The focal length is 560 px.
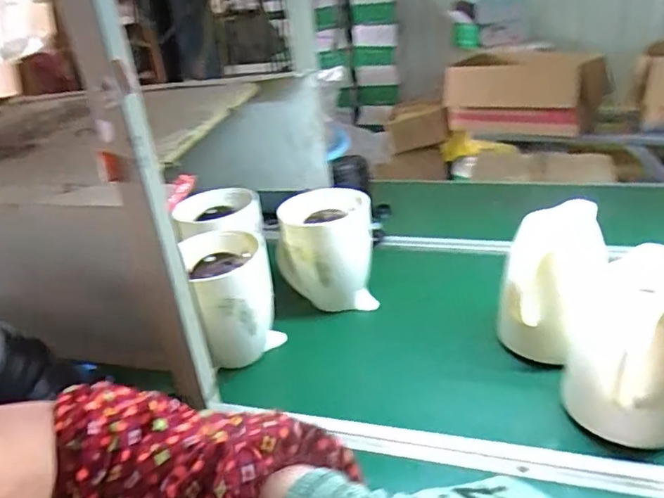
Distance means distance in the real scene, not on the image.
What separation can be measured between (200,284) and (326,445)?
20.54 inches

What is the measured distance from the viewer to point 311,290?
3.265 ft

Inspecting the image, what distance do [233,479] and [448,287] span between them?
890 mm

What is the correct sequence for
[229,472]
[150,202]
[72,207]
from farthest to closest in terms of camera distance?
[72,207] → [150,202] → [229,472]

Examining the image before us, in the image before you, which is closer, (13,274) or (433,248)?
(13,274)

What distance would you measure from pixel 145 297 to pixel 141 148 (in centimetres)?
24.7

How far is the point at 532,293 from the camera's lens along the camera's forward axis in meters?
0.743

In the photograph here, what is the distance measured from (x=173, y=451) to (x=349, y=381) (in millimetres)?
786

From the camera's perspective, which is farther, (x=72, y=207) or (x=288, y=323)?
(x=288, y=323)

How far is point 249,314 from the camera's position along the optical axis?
0.826 m

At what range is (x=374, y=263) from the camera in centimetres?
115.2

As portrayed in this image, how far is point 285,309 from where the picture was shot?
1.046m

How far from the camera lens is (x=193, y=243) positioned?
0.904m

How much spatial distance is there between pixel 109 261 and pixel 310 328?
431 mm

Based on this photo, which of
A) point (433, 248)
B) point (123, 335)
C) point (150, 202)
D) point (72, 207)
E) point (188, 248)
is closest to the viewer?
point (150, 202)

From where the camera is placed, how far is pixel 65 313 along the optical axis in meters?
0.795

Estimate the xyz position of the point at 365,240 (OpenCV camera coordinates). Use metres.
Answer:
(0.057, -0.014, 0.953)

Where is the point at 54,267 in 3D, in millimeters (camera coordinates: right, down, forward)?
(-384, 26, 771)

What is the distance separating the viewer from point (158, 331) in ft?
2.547

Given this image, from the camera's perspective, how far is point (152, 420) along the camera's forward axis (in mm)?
315

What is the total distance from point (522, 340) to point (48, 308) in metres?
0.687

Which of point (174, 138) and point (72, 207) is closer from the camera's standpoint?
point (72, 207)

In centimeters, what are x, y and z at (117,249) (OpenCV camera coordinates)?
(-27.6, 0.0, 71.6)
